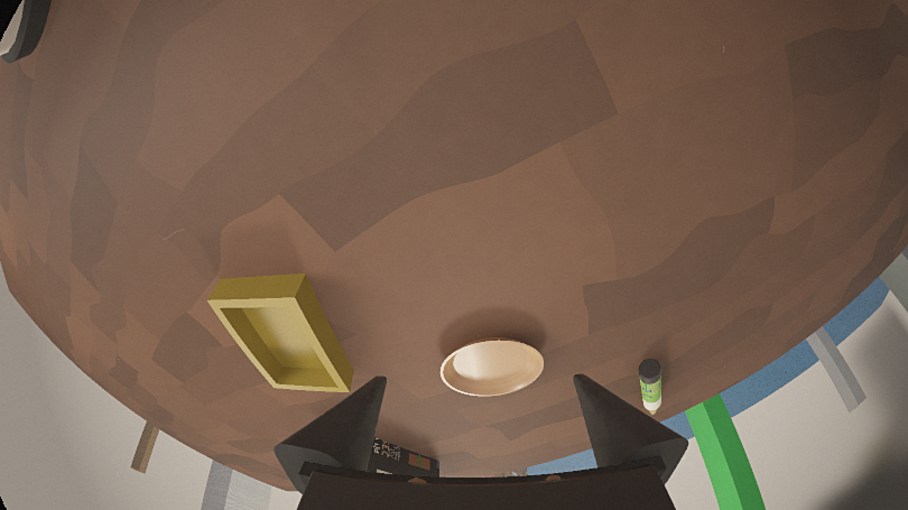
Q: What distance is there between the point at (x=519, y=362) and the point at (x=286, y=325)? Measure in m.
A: 0.156
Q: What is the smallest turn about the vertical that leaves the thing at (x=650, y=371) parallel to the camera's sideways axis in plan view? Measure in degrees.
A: 60
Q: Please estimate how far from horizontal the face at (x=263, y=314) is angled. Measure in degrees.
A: 0
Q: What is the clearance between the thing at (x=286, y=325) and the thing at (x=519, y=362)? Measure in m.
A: 0.065
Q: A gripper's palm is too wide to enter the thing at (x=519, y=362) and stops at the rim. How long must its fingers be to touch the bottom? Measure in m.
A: 0.008
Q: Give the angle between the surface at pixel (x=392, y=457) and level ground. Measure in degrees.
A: 90
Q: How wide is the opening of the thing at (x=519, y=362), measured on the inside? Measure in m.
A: 0.065
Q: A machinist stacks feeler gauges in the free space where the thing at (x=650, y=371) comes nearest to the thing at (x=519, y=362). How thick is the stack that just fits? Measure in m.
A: 0.089
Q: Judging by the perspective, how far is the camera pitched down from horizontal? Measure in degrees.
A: 53
